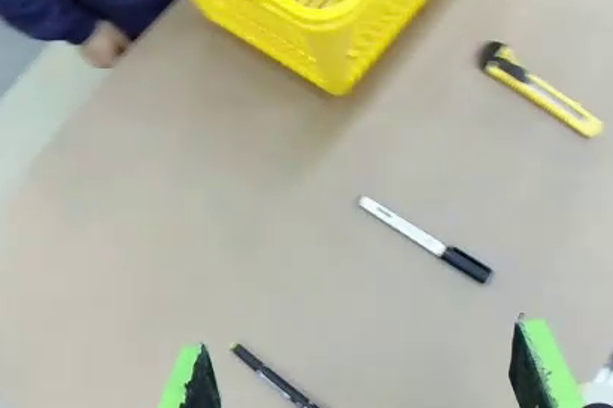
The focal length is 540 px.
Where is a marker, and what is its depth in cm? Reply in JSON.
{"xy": [449, 253], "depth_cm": 46.4}
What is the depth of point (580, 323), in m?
0.441
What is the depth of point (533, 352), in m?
0.116
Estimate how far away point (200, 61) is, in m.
0.561
